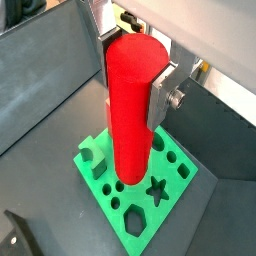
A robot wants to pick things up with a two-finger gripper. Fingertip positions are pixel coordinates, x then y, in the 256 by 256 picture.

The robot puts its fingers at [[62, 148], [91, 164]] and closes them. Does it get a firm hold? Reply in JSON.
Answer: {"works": false, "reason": "finger_hits_object"}

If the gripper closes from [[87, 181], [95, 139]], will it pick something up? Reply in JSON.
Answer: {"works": true}

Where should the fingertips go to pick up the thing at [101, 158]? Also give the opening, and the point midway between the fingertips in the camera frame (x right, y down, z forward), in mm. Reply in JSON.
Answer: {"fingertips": [[78, 151], [108, 167]], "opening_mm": 83, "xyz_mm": [-77, 57, 380]}

